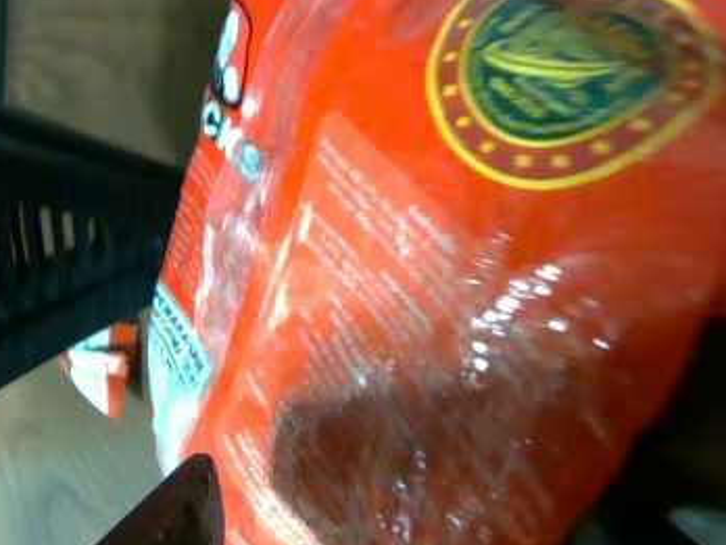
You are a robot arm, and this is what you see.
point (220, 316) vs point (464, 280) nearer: Point (464, 280).
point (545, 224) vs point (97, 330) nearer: Point (545, 224).
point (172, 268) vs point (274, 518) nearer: Point (274, 518).
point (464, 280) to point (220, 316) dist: 5.3 centimetres.
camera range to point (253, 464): 10.4 centimetres.
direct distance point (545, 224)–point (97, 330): 10.8 centimetres.
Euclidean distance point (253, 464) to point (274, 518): 0.9 centimetres.
